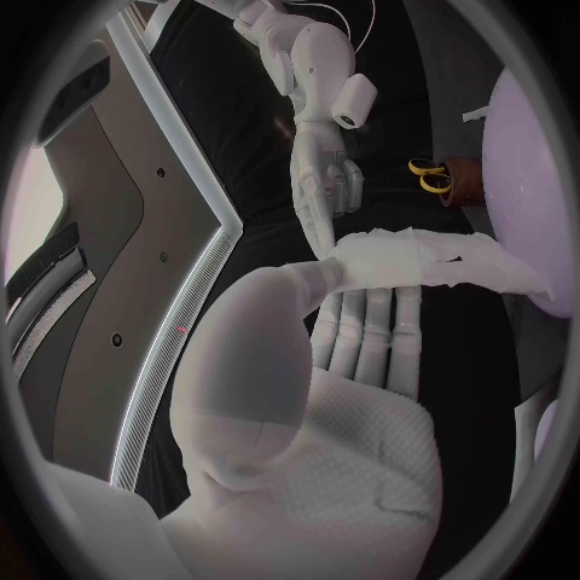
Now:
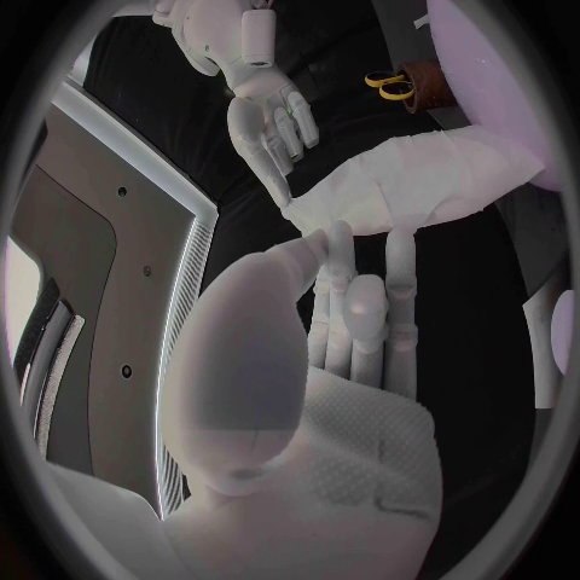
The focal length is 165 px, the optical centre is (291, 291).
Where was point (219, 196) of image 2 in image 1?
[247, 215]
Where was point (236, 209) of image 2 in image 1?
[261, 234]
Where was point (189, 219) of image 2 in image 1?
[215, 225]
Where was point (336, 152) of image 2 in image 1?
[365, 215]
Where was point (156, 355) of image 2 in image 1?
[150, 338]
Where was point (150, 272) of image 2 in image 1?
[166, 259]
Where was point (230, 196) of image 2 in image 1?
[258, 220]
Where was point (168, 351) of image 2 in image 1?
[164, 337]
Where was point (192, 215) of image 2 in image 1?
[219, 223]
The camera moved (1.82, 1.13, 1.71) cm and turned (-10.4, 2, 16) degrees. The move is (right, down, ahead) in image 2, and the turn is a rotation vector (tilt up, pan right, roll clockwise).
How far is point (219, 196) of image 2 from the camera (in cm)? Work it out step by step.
Match in image 1: (247, 215)
Lens distortion: too large to triangulate
Depth by eye ≈ 140.7 cm
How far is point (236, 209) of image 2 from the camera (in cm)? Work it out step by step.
Match in image 1: (261, 234)
Lens distortion: too large to triangulate
Depth by eye ≈ 128.3 cm
